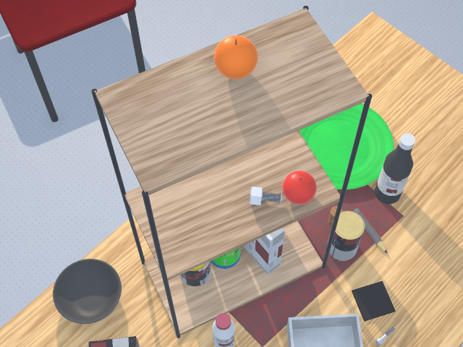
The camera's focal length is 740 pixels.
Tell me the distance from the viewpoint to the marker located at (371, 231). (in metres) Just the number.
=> 1.64
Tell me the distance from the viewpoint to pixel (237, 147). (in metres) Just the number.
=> 1.02
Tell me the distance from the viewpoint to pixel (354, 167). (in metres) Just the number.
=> 1.74
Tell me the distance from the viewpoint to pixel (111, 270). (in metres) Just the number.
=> 1.58
